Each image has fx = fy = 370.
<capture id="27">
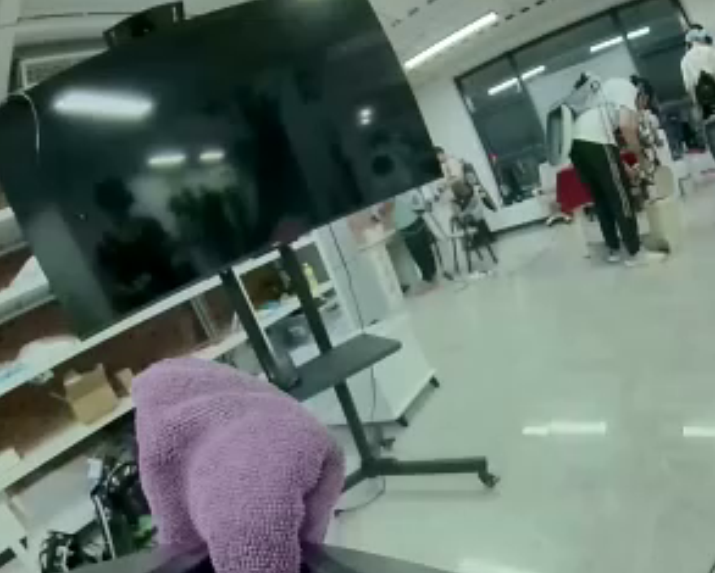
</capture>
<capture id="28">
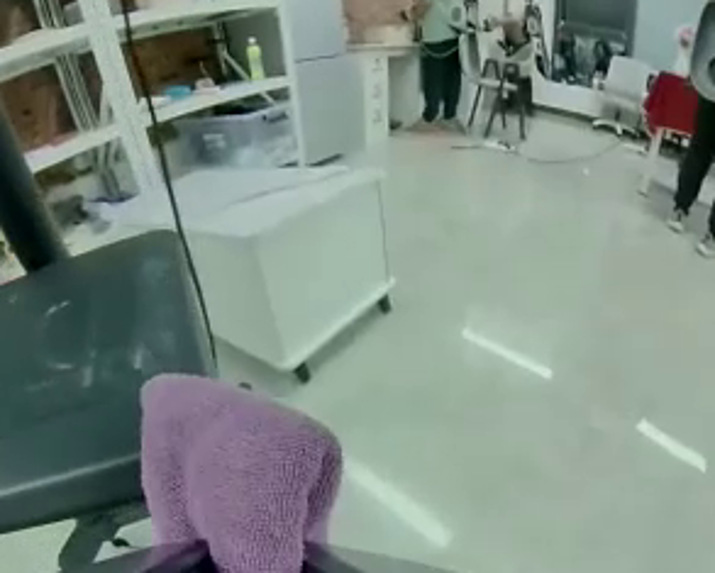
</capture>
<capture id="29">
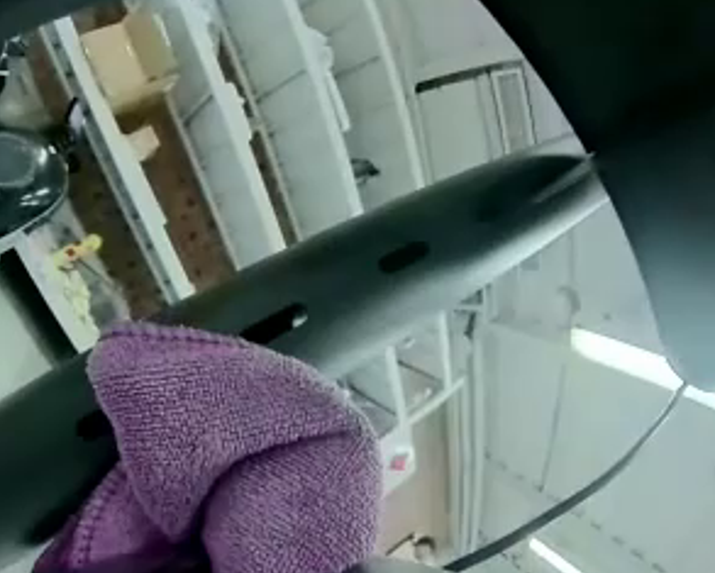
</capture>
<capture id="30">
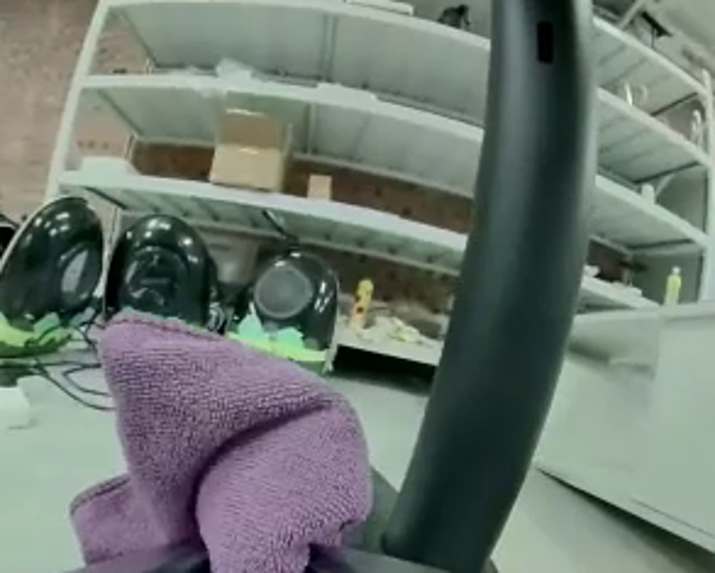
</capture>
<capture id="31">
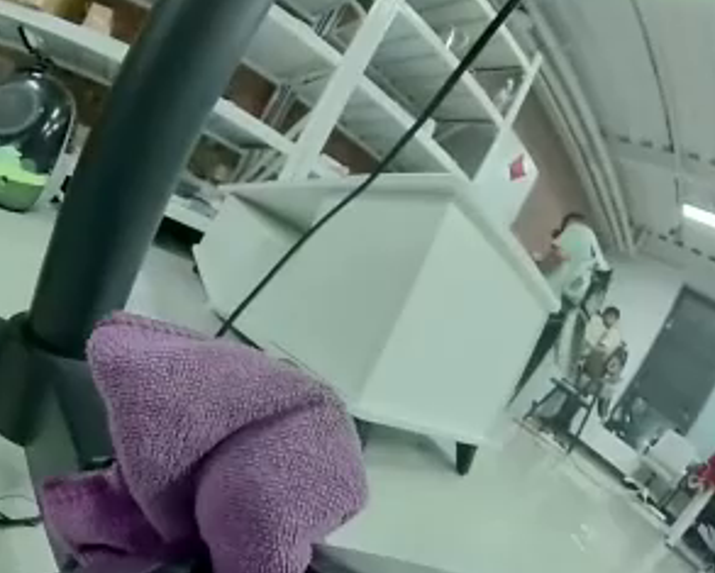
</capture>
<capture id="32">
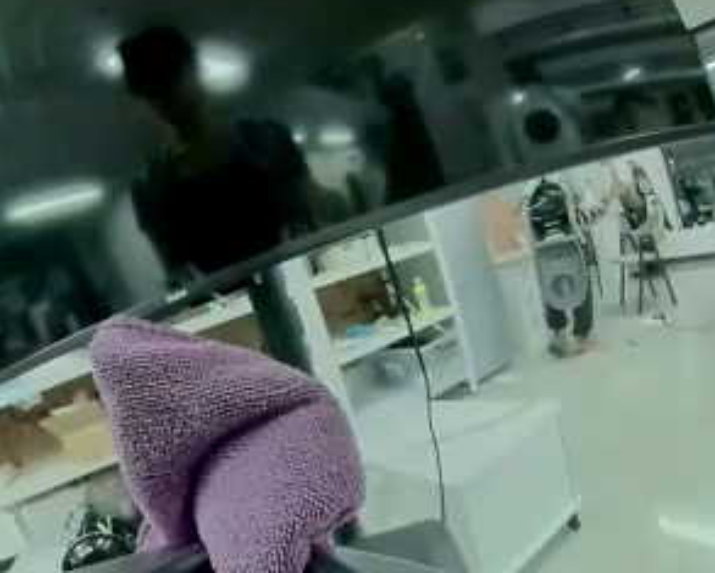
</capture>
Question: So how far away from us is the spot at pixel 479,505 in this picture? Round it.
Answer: 87cm.

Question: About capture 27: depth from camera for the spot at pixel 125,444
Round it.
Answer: 169cm.

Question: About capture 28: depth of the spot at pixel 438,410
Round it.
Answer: 90cm.

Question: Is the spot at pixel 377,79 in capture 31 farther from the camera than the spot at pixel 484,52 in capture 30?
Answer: Yes.

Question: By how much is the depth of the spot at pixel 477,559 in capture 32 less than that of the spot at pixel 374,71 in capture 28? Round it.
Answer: 202cm.

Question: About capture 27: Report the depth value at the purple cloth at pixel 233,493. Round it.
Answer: 8cm.

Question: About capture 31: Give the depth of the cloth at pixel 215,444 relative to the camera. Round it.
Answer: 8cm.

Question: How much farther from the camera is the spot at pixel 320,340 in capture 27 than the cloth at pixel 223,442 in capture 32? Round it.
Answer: 117cm.

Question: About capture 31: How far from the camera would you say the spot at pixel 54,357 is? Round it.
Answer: 14cm.

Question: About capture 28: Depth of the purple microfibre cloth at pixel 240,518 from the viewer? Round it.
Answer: 8cm.

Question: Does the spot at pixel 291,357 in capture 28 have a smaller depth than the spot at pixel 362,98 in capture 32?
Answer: No.

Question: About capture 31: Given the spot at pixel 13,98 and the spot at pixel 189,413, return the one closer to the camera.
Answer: The spot at pixel 189,413.

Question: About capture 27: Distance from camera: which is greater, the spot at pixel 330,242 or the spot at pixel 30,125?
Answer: The spot at pixel 330,242.

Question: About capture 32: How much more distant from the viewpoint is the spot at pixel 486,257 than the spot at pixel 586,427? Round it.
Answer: 100cm.

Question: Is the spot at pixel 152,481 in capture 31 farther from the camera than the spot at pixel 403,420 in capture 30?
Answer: No.

